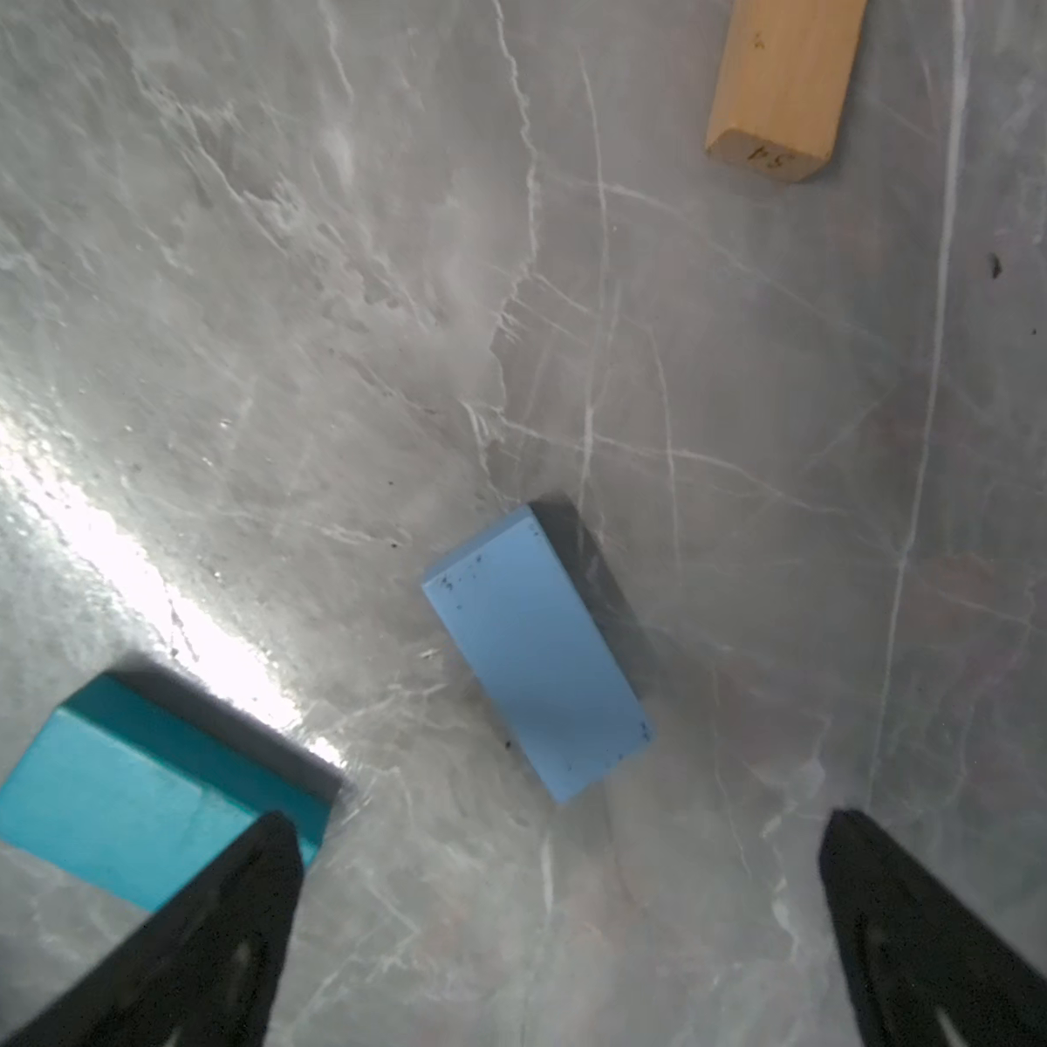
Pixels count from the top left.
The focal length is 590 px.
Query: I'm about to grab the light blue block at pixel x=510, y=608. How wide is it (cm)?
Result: 2.9
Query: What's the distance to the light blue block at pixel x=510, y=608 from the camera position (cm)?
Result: 13.1
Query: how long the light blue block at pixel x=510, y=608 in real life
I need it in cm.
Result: 6.3
